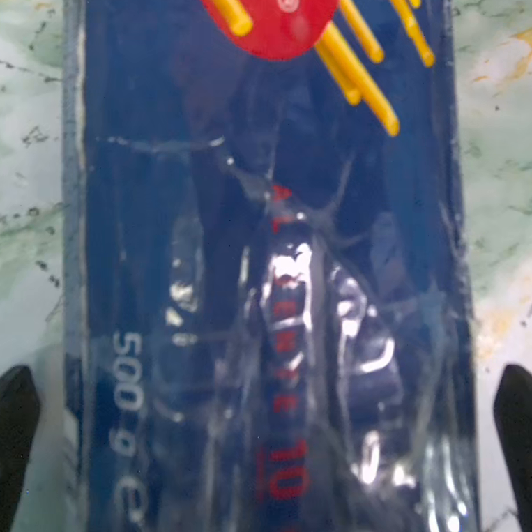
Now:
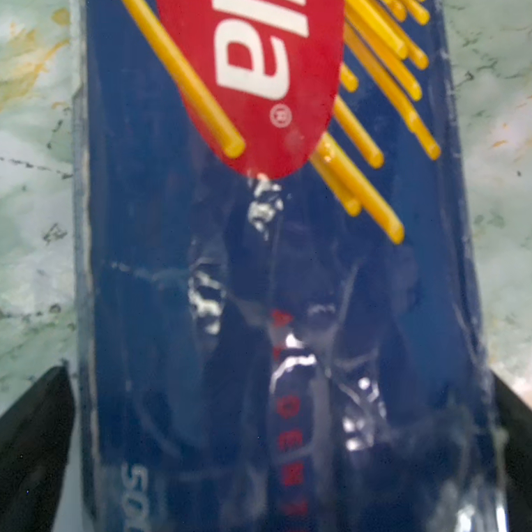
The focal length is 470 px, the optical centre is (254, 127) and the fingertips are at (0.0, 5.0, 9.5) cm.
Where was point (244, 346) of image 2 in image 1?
[243, 217]
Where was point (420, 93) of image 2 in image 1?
[419, 1]
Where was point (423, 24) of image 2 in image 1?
out of view
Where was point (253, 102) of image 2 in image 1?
out of view
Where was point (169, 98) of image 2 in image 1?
out of view
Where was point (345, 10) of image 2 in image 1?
out of view
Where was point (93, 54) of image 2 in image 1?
out of view
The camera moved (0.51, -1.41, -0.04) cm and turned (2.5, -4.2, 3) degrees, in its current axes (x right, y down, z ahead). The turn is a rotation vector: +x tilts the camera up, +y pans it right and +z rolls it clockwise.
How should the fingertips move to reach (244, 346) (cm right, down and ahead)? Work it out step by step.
In image 1: (243, 217)
Lens distortion: small
Without the rotation = (243, 217) rotated by (-2.5, 4.2, -3) degrees = (283, 238)
Shift in y = 238 - 346 = -108 px
Pixels from centre = 238 - 127 = 111 px
Depth = (focal length * move down - pixels from centre * move ahead) / shift = (470 * (-1.41) - 111 * (-0.04)) / (-108) = (-662.7 - (-4.44)) / (-108) = -658.26 / (-108) = 6.1 cm
Right of the camera = (x - centre x) * depth / focal length = (244 - 254) * 6.1 / 470 = -0.1 cm
Down from the camera = (y - centre y) * depth / focal length = (346 - 127) * 6.1 / 470 = 2.8 cm
Offset = (right, down, depth) - fingertips = (-0.1, 2.8, 6.1) - (0.0, 5.0, 9.5) = (-0.1, -2.2, -3.4) cm
Between the fingers? no
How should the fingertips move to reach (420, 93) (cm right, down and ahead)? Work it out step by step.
In image 1: (419, 1)
Lens distortion: small
Without the rotation = (419, 1) rotated by (-2.5, 4.2, -3) degrees = (450, 10)
Shift in y = 10 - 93 = -83 px
Pixels from centre = 10 - 127 = -117 px
Depth = (focal length * move down - pixels from centre * move ahead) / shift = (470 * (-1.41) - (-117) * (-0.04)) / (-83) = (-662.7 - 4.68) / (-83) = -667.38 / (-83) = 8.0 cm
Right of the camera = (x - centre x) * depth / focal length = (420 - 254) * 8.0 / 470 = 2.8 cm
Down from the camera = (y - centre y) * depth / focal length = (93 - 127) * 8.0 / 470 = -0.6 cm
Offset = (right, down, depth) - fingertips = (2.8, -0.6, 8.0) - (0.0, 5.0, 9.5) = (2.8, -5.6, -1.5) cm
Between the fingers? no
